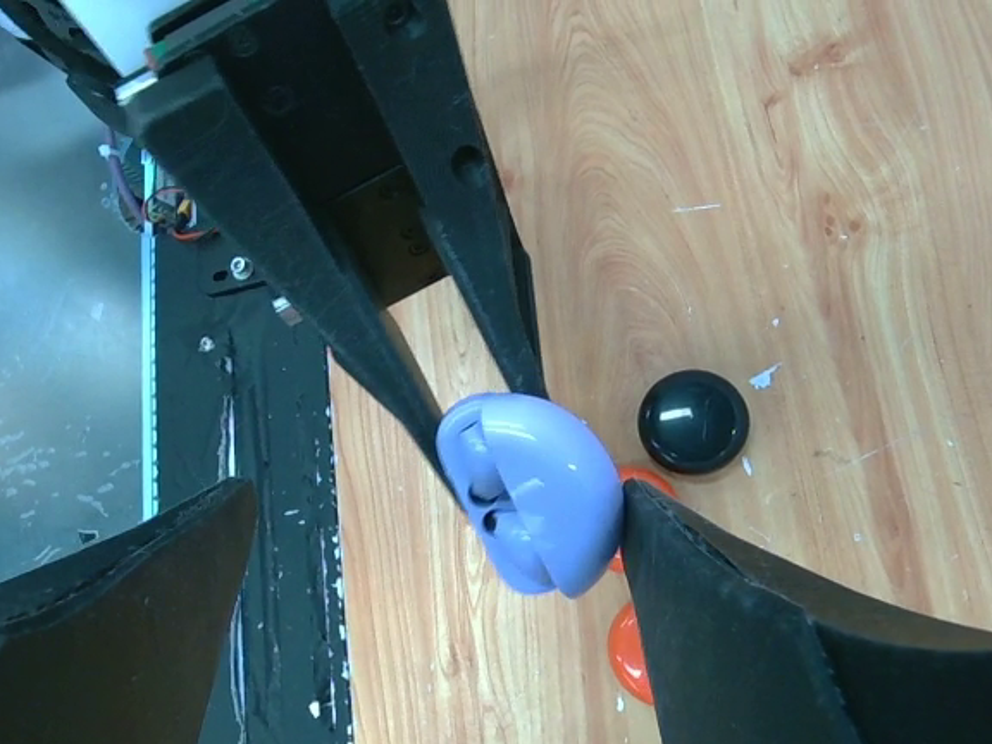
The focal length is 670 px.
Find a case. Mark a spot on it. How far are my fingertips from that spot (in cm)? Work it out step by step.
Where the fingertips would meet: pixel (434, 497), depth ≈ 14.9 cm
Case: pixel (536, 491), depth ≈ 14.0 cm
Ahead = object depth - fingertip depth = 14.0 - 14.9 = -0.9 cm
Right of the fingertips ≈ 2.2 cm
Down from the fingertips ≈ -0.2 cm
Straight-line distance = √(ahead² + right² + down²) = √((-0.9)² + 2.2² + (-0.2)²) = 2.4 cm
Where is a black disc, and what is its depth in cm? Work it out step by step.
Position in the image: (693, 422)
Opposite edges: (644, 447), (741, 398)
Size in the image = √((741 - 644)² + (447 - 398)²) = 109 px
Physical size ≈ 4.8 cm
Distance from the camera = focal length × physical size / size in the image = 670 × 4.8 / 109 = 29.5 cm
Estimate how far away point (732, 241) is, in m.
0.331
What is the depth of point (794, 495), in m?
0.303
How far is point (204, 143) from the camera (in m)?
0.135
